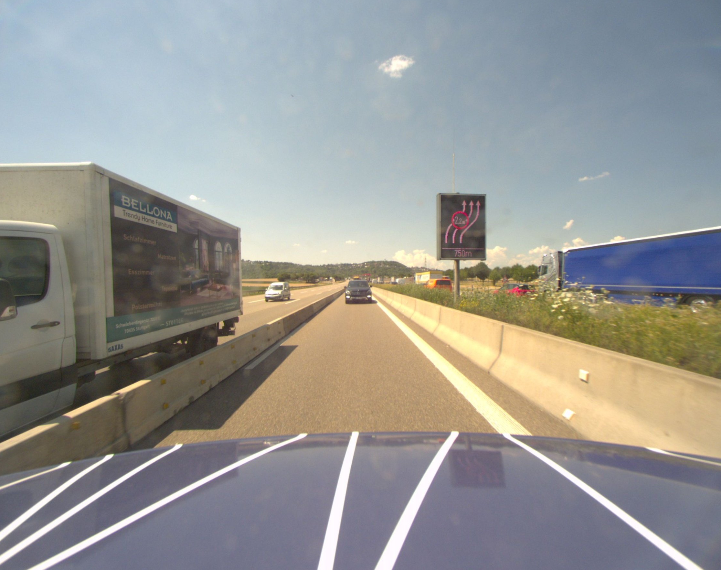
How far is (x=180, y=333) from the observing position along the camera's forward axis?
4.87 m

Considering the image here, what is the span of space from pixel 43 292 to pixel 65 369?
1.00 metres

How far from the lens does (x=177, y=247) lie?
485 cm

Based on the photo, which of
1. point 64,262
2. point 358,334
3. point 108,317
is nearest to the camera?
point 64,262

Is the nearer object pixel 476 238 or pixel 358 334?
pixel 358 334

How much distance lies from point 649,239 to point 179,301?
20237mm

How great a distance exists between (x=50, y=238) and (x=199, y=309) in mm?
2421

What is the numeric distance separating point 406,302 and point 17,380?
40.0ft

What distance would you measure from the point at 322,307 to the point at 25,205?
590 inches

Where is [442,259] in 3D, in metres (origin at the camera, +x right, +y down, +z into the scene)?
(3.02, -0.94, 10.96)

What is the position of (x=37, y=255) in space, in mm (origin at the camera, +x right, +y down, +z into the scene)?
(-3263, -297, 2912)

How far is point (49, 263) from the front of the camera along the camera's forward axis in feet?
10.6

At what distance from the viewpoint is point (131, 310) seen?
3.83 meters

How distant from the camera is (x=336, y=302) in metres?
23.7

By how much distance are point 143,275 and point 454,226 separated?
9.64 meters

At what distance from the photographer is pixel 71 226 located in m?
3.41

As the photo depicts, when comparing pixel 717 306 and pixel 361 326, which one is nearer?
pixel 361 326

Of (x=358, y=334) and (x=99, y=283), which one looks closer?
(x=99, y=283)

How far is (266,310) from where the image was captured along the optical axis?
18333mm

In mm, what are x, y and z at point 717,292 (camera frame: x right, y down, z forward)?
(14271, 310, 12020)

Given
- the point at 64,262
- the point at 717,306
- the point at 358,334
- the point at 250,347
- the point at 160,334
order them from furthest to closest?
the point at 717,306 > the point at 358,334 > the point at 250,347 > the point at 160,334 > the point at 64,262

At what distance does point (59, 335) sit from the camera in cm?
302

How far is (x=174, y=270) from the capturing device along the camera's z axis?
188 inches
